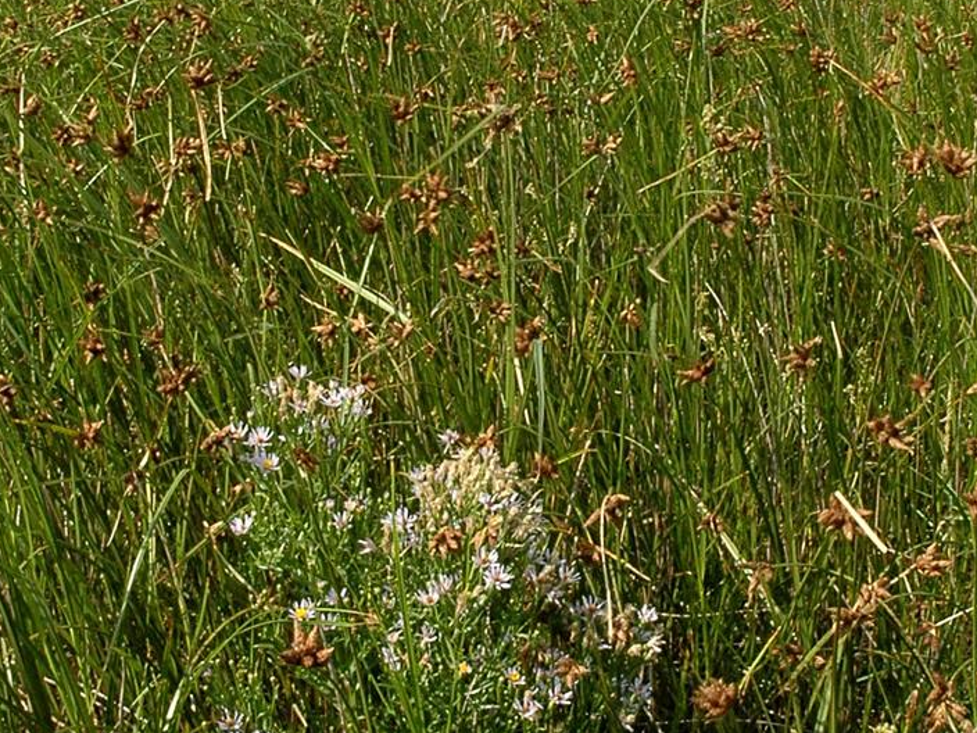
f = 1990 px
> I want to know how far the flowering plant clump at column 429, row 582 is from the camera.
152.0 cm
